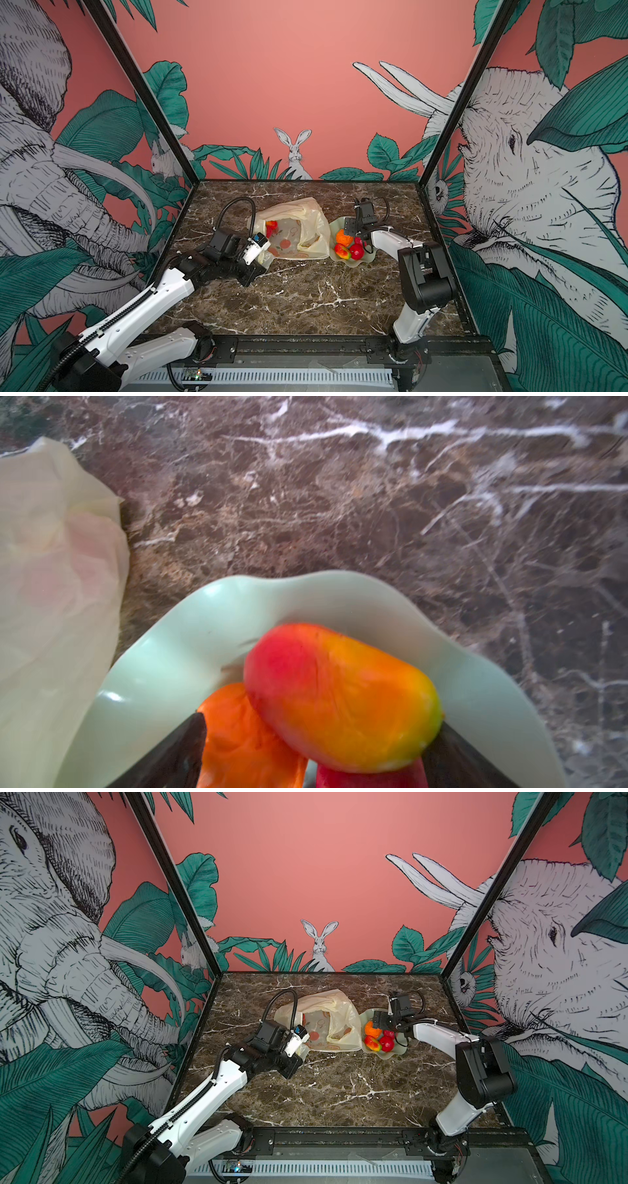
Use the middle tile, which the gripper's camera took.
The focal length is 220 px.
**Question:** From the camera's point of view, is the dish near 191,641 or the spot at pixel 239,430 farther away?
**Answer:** the spot at pixel 239,430

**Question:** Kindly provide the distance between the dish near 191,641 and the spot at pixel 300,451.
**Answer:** 164 mm

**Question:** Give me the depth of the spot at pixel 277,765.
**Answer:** 90 mm

